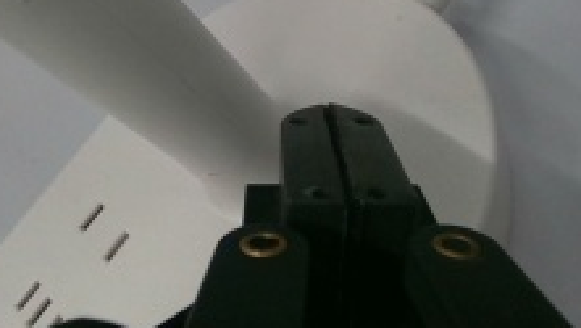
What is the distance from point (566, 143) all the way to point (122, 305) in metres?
0.107

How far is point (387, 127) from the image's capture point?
11.8cm

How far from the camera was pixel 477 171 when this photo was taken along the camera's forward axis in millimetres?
107

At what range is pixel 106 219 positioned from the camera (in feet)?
0.462

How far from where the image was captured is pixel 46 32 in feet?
0.238

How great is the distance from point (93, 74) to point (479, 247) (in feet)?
0.188

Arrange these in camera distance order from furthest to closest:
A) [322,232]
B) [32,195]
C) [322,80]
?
[32,195]
[322,80]
[322,232]

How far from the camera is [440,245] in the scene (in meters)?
0.069

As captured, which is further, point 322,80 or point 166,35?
point 322,80

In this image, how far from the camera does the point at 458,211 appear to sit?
106mm

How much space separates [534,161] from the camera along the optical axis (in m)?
0.134

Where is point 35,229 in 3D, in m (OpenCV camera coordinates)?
(-0.067, 0.017, 0.150)

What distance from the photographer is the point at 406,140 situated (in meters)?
0.115

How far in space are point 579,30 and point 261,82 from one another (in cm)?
8.0

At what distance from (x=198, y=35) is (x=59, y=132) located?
5.48 inches

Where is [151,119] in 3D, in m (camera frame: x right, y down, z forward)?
(-0.023, -0.007, 0.094)

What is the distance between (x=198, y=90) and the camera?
9.2 cm

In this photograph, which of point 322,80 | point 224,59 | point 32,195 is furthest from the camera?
point 32,195

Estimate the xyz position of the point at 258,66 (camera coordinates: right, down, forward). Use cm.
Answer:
(-0.8, -2.4, 13.9)

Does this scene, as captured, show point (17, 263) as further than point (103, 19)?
Yes

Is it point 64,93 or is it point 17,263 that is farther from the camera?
point 64,93

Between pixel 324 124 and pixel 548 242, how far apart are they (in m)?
0.064

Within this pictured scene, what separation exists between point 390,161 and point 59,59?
0.049 meters
